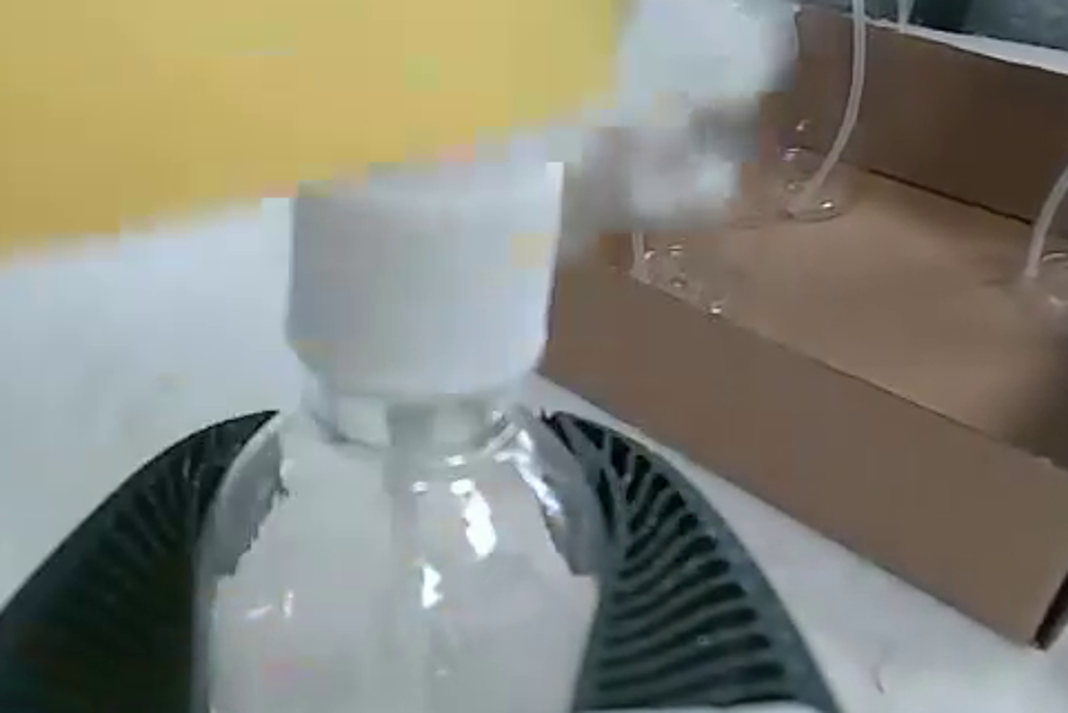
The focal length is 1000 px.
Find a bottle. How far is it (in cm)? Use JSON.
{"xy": [400, 543], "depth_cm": 10.6}
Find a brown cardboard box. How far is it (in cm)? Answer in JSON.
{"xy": [973, 394], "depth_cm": 30.2}
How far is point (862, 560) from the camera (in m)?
0.25
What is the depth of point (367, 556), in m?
0.11
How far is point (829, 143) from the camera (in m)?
0.38
